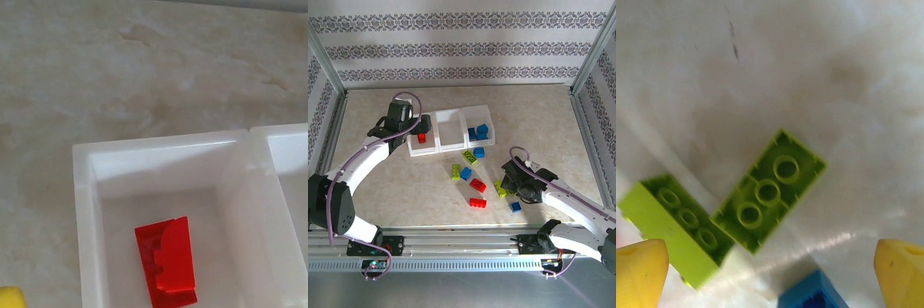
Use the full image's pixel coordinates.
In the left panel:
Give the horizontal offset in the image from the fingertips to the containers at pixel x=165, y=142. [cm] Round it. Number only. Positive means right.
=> -2
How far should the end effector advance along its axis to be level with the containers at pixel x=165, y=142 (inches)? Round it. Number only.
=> 6
